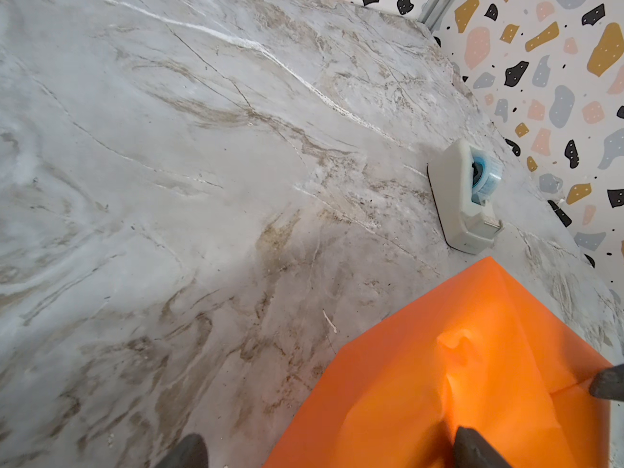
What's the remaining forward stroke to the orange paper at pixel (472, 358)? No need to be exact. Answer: About 2 cm.
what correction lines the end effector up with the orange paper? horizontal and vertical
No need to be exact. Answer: 5 cm to the right and 1 cm up, roughly.
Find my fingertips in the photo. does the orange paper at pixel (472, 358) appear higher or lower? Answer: The orange paper at pixel (472, 358) is higher in the photo.
